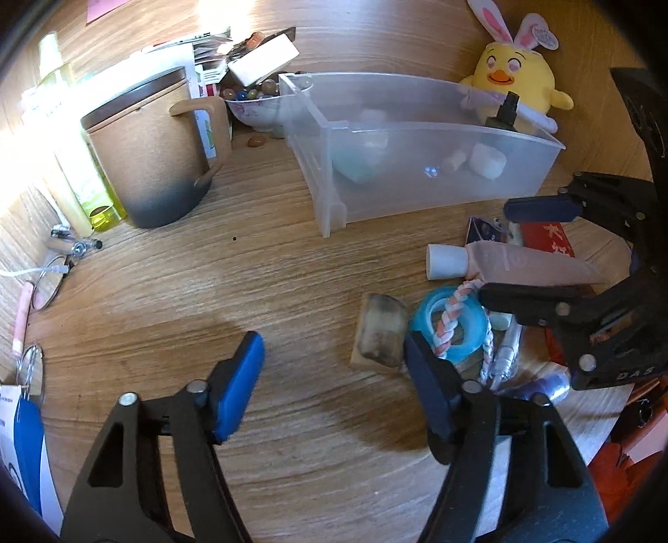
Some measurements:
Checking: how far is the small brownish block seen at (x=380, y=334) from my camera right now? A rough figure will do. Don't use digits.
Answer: Twelve centimetres.
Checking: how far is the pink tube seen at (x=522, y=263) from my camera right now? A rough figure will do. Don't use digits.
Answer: Thirteen centimetres.
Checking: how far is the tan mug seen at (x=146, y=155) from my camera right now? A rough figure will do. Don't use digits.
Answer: Twelve centimetres.
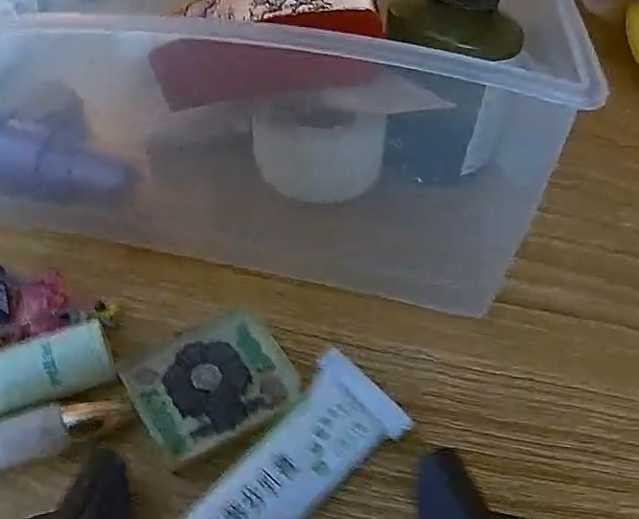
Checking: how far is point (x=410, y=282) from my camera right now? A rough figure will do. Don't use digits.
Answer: Fifteen centimetres.
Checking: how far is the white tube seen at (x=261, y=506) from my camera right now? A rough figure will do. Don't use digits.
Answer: Eleven centimetres.
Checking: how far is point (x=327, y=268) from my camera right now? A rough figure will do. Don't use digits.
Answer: Sixteen centimetres.
